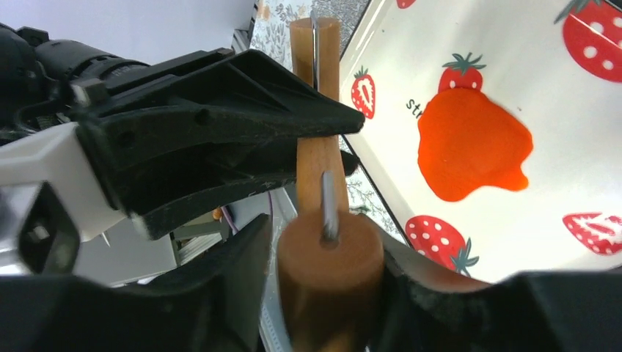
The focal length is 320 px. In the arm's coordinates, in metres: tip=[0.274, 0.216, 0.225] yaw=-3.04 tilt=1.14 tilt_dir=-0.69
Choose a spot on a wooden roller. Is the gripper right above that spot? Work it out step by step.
Wooden roller: pixel (329, 251)
Spot straight below the gripper: (529, 177)
Offset right in the image ≈ 0.055 m (as if seen from straight overhead; perspective puts the point's pixel left of the landing spot)
Offset up in the image ≈ 0.009 m (as if seen from straight overhead; perspective puts the point's pixel below the landing spot)
Image right, in the arm's axes = (cos(yaw), sin(yaw)) = (cos(-3.04), sin(-3.04)) = (-0.995, -0.101)
Image up, in the arm's axes = (-sin(yaw), cos(yaw)) = (0.101, -0.995)
Move = offset right × image right + offset up × image up = 0.055 × (-0.995, -0.101) + 0.009 × (0.101, -0.995) = (-0.054, -0.015) m
Goal = tip + move = (0.274, 0.216) + (-0.054, -0.015) = (0.220, 0.201) m
Length of the move = √((-0.054)² + (-0.015)²) = 0.056 m
Lined up (within 0.02 m)? 0.056 ≥ 0.02, so no
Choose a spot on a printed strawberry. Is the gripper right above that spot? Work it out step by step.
Printed strawberry: pixel (435, 237)
Spot straight below the gripper: (529, 177)
Offset right in the image ≈ -0.088 m
Offset up in the image ≈ -0.080 m
Image right, in the arm's axes = (cos(yaw), sin(yaw)) = (cos(-3.04), sin(-3.04)) = (-0.995, -0.101)
Image up, in the arm's axes = (-sin(yaw), cos(yaw)) = (0.101, -0.995)
Move = offset right × image right + offset up × image up = -0.088 × (-0.995, -0.101) + (-0.080) × (0.101, -0.995) = (0.079, 0.088) m
Goal = tip + move = (0.274, 0.216) + (0.079, 0.088) = (0.353, 0.304) m
Length of the move = √(0.079² + 0.088²) = 0.118 m
Lined up (within 0.02 m)? 0.118 ≥ 0.02, so no
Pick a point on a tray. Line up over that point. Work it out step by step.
Tray: pixel (527, 51)
Spot straight below the gripper: (529, 177)
Offset right in the image ≈ -0.011 m
Offset up in the image ≈ 0.102 m
Image right, in the arm's axes = (cos(yaw), sin(yaw)) = (cos(-3.04), sin(-3.04)) = (-0.995, -0.101)
Image up, in the arm's axes = (-sin(yaw), cos(yaw)) = (0.101, -0.995)
Move = offset right × image right + offset up × image up = -0.011 × (-0.995, -0.101) + 0.102 × (0.101, -0.995) = (0.021, -0.100) m
Goal = tip + move = (0.274, 0.216) + (0.021, -0.100) = (0.295, 0.116) m
Length of the move = √(0.021² + (-0.100)²) = 0.102 m
Lined up to begin with (within 0.02 m)? 0.102 ≥ 0.02, so no
